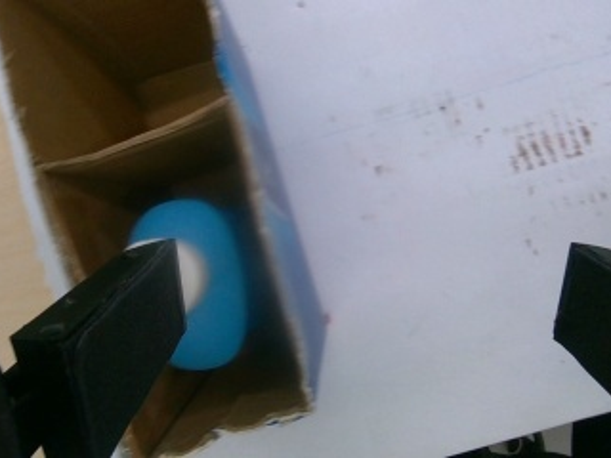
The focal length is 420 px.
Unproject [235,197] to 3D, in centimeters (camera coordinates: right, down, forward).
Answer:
(-5.9, -2.7, 35.6)

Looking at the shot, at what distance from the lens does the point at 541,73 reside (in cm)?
34.3

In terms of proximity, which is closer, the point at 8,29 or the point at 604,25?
the point at 8,29

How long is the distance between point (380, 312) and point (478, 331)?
86mm

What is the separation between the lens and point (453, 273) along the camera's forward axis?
35.1cm

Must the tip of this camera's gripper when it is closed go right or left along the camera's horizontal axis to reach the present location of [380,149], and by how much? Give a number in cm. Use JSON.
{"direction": "right", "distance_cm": 4.9}

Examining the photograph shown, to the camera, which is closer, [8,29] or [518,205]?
[8,29]

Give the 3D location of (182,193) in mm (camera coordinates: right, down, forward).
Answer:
(-104, -30, 358)

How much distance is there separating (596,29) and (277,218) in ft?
1.071

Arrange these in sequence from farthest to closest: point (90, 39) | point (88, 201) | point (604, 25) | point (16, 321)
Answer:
point (16, 321), point (604, 25), point (90, 39), point (88, 201)

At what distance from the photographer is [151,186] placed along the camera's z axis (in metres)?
0.312

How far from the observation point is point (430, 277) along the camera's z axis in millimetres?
352

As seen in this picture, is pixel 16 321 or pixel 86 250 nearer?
pixel 86 250

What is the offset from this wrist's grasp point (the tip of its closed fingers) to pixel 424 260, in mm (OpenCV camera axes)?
(87, 20, 239)

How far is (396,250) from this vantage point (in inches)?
13.92

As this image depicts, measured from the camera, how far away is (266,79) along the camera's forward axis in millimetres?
358

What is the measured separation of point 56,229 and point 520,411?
375 mm

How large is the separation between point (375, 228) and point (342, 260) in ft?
0.129

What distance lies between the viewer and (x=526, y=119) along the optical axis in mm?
345

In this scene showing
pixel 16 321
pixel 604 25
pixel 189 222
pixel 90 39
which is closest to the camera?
pixel 189 222

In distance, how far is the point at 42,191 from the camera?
0.647ft

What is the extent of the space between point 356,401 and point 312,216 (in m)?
0.166

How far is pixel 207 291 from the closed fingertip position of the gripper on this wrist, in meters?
0.100

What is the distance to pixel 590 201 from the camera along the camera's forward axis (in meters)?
0.343

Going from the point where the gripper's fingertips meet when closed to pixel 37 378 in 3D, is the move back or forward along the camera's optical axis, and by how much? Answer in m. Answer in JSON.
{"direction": "back", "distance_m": 0.051}

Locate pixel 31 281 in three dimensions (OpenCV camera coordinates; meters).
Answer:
(-0.249, 0.048, 0.389)

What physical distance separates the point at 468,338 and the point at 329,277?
5.20 inches
